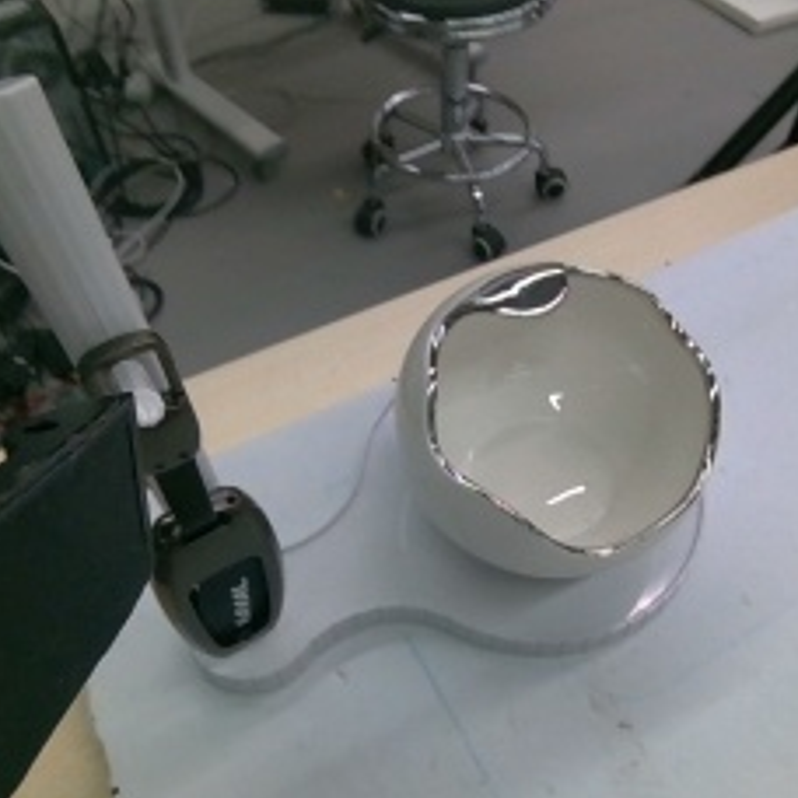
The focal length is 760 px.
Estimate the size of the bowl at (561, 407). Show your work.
True size ≈ 13.1 cm
Edge pixels: (400, 420), (715, 420)
Size in pixels = 715 - 400 = 315 px
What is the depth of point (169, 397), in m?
0.200
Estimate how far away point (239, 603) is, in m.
0.261
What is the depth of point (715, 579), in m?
0.355
